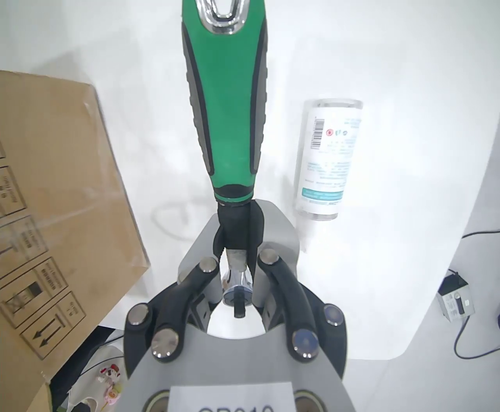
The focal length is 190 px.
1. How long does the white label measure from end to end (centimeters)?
8.5
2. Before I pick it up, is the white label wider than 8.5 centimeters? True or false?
false
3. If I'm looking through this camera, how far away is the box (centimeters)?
16.4
